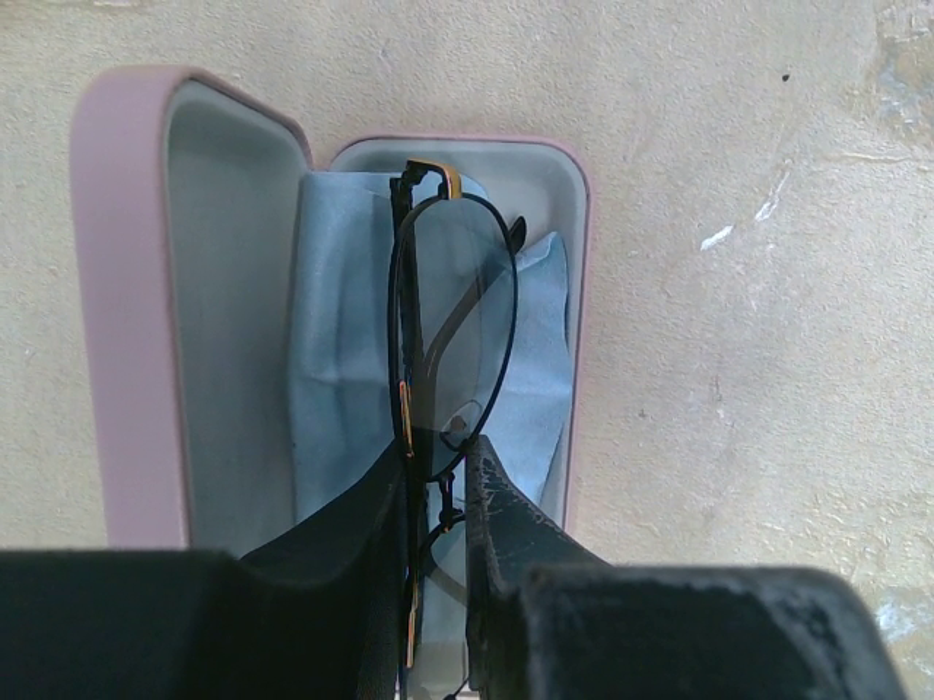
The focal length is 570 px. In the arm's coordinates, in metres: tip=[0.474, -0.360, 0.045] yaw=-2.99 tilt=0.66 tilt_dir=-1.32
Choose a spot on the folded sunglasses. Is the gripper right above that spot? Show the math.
Folded sunglasses: at (453, 314)
Going straight down, the gripper lands at: (443, 450)
Offset right in the image ≈ 0.003 m
Offset up in the image ≈ 0.036 m
Image right, in the arm's axes = (cos(yaw), sin(yaw)) = (cos(-2.99), sin(-2.99)) = (-0.989, -0.151)
Image up, in the arm's axes = (-sin(yaw), cos(yaw)) = (0.151, -0.989)
Move = offset right × image right + offset up × image up = 0.003 × (-0.989, -0.151) + 0.036 × (0.151, -0.989) = (0.002, -0.036) m
Target = tip + move = (0.474, -0.360) + (0.002, -0.036) = (0.476, -0.396) m
Distance to move = √(0.002² + (-0.036)²) = 0.036 m
Lined up (within 0.02 m)? 0.036 ≥ 0.02, so no
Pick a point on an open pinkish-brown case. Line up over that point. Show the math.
Open pinkish-brown case: at (133, 293)
Going straight down, the gripper lands at: (443, 450)
Offset right in the image ≈ -0.036 m
Offset up in the image ≈ 0.045 m
Image right, in the arm's axes = (cos(yaw), sin(yaw)) = (cos(-2.99), sin(-2.99)) = (-0.989, -0.151)
Image up, in the arm's axes = (-sin(yaw), cos(yaw)) = (0.151, -0.989)
Move = offset right × image right + offset up × image up = -0.036 × (-0.989, -0.151) + 0.045 × (0.151, -0.989) = (0.042, -0.039) m
Target = tip + move = (0.474, -0.360) + (0.042, -0.039) = (0.516, -0.399) m
Distance to move = √(0.042² + (-0.039)²) = 0.057 m
Lined up already (within 0.02 m)? 0.057 ≥ 0.02, so no
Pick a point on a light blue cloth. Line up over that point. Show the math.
Light blue cloth: at (336, 321)
Going straight down, the gripper lands at: (443, 450)
Offset right in the image ≈ -0.024 m
Offset up in the image ≈ 0.034 m
Image right, in the arm's axes = (cos(yaw), sin(yaw)) = (cos(-2.99), sin(-2.99)) = (-0.989, -0.151)
Image up, in the arm's axes = (-sin(yaw), cos(yaw)) = (0.151, -0.989)
Move = offset right × image right + offset up × image up = -0.024 × (-0.989, -0.151) + 0.034 × (0.151, -0.989) = (0.029, -0.030) m
Target = tip + move = (0.474, -0.360) + (0.029, -0.030) = (0.503, -0.390) m
Distance to move = √(0.029² + (-0.030)²) = 0.042 m
Lined up already (within 0.02 m)? 0.042 ≥ 0.02, so no
